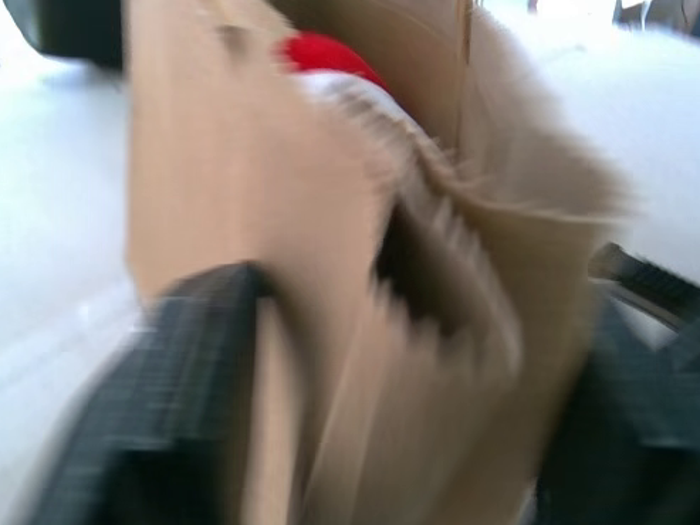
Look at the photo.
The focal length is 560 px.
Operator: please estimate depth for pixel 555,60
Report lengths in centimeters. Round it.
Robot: Around 59 centimeters
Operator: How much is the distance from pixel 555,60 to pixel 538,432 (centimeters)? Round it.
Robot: Around 61 centimeters
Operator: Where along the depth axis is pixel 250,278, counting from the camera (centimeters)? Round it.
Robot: Around 8 centimeters
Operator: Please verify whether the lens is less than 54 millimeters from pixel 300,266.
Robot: No
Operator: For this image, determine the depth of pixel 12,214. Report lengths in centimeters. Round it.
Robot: Around 33 centimeters
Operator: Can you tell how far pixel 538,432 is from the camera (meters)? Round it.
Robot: Around 0.07 meters
